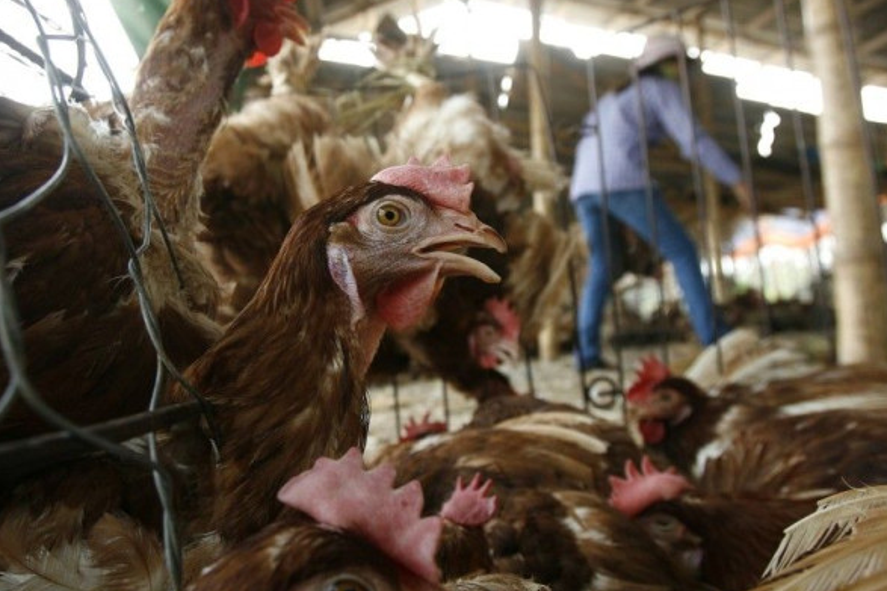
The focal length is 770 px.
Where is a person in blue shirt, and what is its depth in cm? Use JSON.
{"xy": [636, 192], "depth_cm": 352.2}
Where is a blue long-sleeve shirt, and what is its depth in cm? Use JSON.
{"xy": [629, 141], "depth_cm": 350.8}
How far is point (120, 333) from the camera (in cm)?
127.0
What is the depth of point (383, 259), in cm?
127.1
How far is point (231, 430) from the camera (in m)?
1.19
